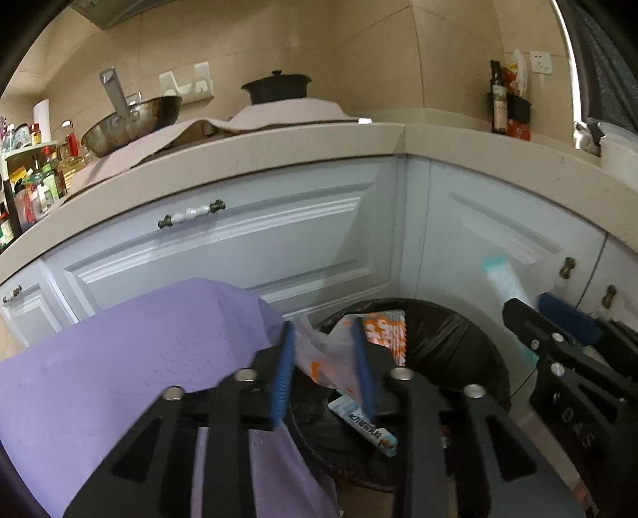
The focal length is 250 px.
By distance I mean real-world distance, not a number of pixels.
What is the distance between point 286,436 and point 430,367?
0.260 meters

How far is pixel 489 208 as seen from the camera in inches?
11.77

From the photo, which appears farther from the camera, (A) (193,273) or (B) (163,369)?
(A) (193,273)

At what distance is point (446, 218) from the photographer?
40.2 cm

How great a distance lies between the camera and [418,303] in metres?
0.340

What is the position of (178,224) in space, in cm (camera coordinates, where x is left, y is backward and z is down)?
(24.3, -35.6, -7.4)

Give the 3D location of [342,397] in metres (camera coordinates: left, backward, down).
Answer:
(-0.032, -0.348, 0.205)

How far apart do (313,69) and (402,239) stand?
749 mm

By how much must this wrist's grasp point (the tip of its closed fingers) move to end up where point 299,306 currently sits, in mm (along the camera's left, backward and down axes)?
(51, -407, 51)

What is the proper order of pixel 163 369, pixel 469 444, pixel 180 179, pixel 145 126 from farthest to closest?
pixel 145 126 → pixel 180 179 → pixel 163 369 → pixel 469 444

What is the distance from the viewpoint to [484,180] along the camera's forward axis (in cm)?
28.9

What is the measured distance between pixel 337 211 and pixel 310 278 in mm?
152

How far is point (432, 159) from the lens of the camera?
38.0 centimetres

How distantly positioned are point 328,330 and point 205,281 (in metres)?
0.185

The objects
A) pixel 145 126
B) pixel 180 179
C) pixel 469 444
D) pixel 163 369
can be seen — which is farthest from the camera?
pixel 145 126

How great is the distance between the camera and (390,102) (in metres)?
0.557

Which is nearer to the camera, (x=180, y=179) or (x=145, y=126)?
(x=180, y=179)

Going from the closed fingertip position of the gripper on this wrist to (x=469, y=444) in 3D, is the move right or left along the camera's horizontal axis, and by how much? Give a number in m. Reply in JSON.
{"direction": "right", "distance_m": 0.043}

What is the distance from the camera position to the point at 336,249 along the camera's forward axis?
0.496 metres

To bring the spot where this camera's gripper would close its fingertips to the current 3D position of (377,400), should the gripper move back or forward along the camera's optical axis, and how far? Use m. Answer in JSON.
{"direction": "back", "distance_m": 0.061}

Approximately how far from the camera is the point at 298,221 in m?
0.433

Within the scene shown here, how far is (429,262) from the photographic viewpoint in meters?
0.483

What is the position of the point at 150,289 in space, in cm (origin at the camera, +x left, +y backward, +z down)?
(33.2, -38.4, 4.1)

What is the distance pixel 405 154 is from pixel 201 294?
1.434 ft

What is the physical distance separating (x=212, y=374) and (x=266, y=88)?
25.02 inches

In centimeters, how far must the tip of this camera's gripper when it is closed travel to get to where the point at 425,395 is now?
7.3
